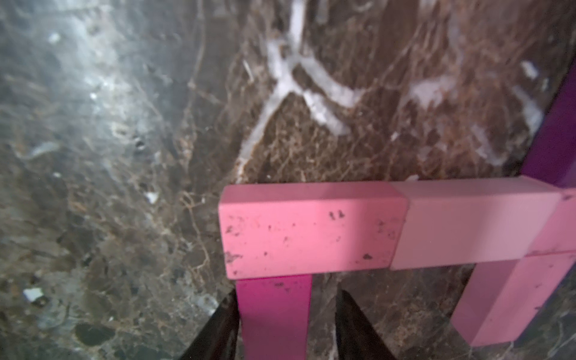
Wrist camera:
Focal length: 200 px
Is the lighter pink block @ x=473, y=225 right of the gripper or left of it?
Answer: right
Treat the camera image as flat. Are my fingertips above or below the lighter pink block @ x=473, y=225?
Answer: below
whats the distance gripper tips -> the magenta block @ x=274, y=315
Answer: 0.6 in
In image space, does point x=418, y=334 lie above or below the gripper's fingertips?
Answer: below
